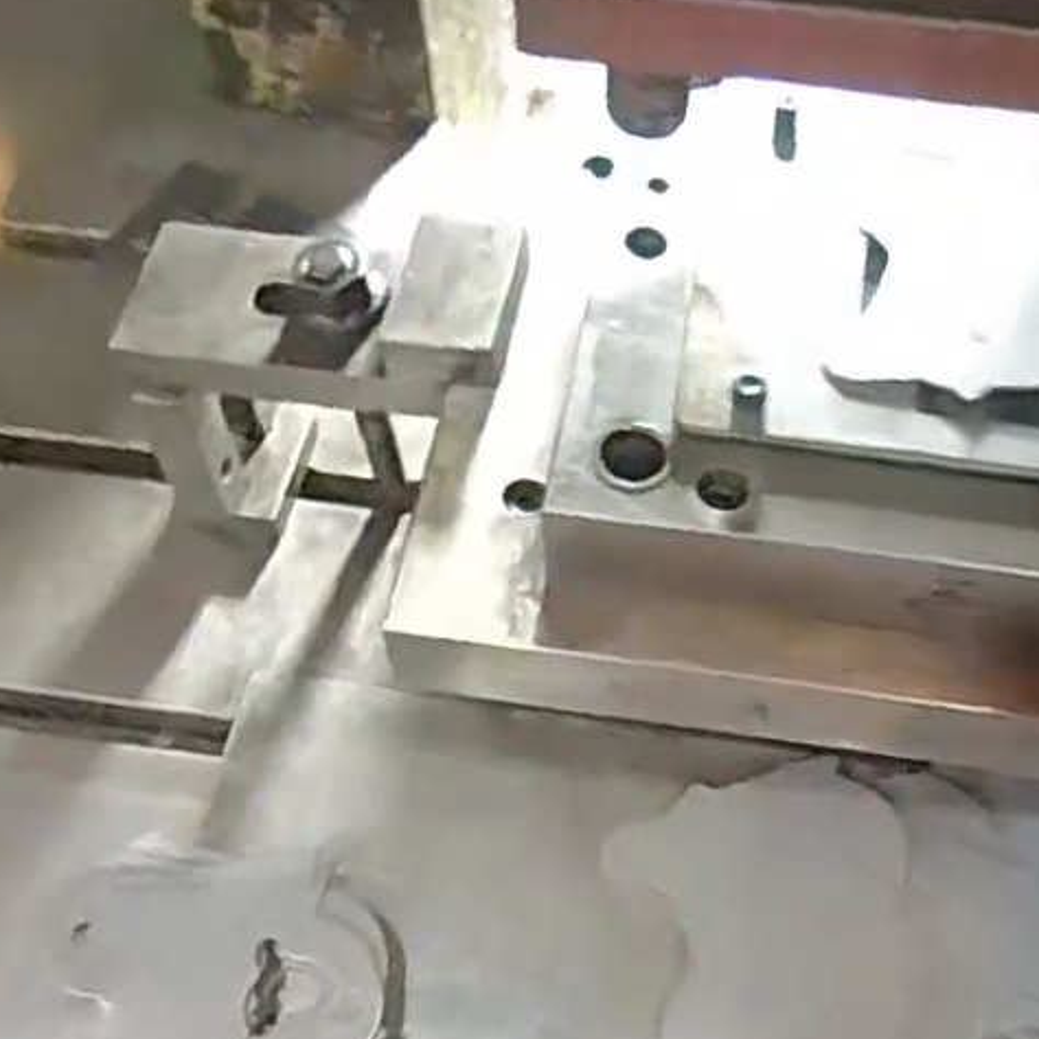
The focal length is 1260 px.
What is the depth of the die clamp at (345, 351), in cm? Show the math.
Edge pixels: (111, 345), (509, 345)
Actual span ≈ 19.7 cm
Apparent span = 509 − 111 = 398 px
Distance from the camera = focal length × actual span ÷ apparent span = 1260 × 19.7 ÷ 398 = 62.4 cm
